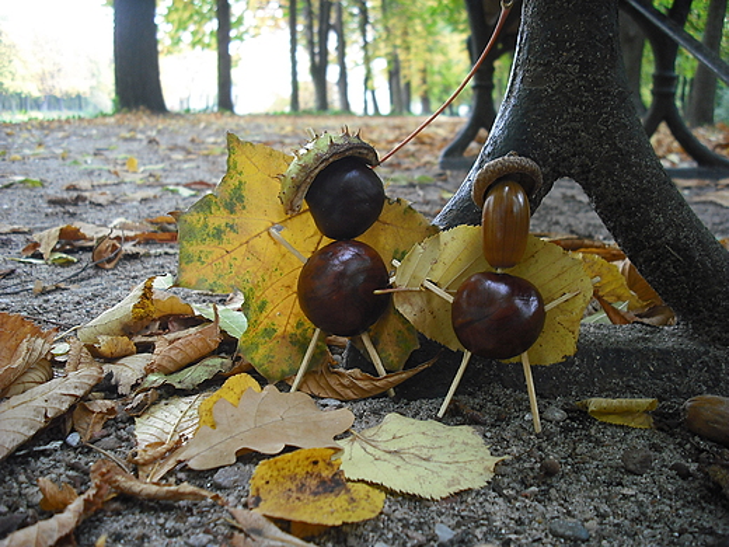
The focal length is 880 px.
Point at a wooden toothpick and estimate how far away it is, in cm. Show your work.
Location: (532, 393)
Edges: (523, 352), (539, 432)
Size in the image = √((539 − 523)² + (432 − 352)²) = 82 px
True size ≈ 2.7 cm
Distance = focal length × true size / size in the image = 880 × 2.7 / 82 = 29.0 cm
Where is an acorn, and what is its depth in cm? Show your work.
Location: (505, 206)
Edges: (501, 268), (509, 154)
Size in the image = √((509 − 501)² + (268 − 154)²) = 114 px
True size ≈ 3.6 cm
Distance = focal length × true size / size in the image = 880 × 3.6 / 114 = 27.8 cm
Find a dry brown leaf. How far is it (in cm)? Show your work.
Location: (264, 428)
Edges: (174, 455), (351, 411)
Size in the image = √((351 − 174)² + (455 − 411)²) = 182 px
True size ≈ 5.9 cm
Distance = focal length × true size / size in the image = 880 × 5.9 / 182 = 28.5 cm
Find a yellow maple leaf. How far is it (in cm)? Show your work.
Location: (268, 264)
Edges: (201, 199), (405, 356)
Size in the image = √((405 − 201)² + (356 − 199)²) = 257 px
True size ≈ 9.2 cm
Distance = focal length × true size / size in the image = 880 × 9.2 / 257 = 31.5 cm
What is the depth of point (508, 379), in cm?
33.3
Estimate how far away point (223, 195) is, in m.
0.308
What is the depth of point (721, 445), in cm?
29.4
